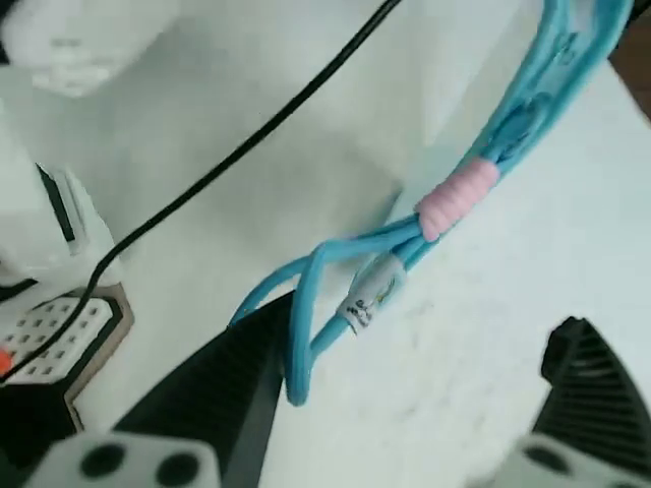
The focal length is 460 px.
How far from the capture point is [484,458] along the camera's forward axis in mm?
325

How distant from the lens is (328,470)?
304 millimetres

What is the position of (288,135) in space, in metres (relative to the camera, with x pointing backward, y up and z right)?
(-0.380, 0.085, -0.026)

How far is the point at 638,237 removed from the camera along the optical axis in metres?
0.411

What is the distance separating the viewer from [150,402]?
90 mm

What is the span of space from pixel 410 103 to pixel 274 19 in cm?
14.3

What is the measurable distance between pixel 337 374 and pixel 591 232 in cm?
25.8

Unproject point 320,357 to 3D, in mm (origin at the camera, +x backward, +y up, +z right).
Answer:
(-327, -84, 1)

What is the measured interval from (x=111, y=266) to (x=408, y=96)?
0.929 ft

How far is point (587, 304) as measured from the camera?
1.244ft

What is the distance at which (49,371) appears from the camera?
0.274 metres

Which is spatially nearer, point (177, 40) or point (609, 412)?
point (609, 412)

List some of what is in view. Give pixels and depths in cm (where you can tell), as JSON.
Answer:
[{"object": "black cable", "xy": [285, 113]}, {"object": "pink bead", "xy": [457, 194], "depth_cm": 17.6}]

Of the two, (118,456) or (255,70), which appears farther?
(255,70)

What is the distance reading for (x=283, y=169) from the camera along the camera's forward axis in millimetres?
369

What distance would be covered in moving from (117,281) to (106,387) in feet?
0.226

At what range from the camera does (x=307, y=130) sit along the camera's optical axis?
0.384 m

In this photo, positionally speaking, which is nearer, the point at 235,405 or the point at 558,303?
the point at 235,405
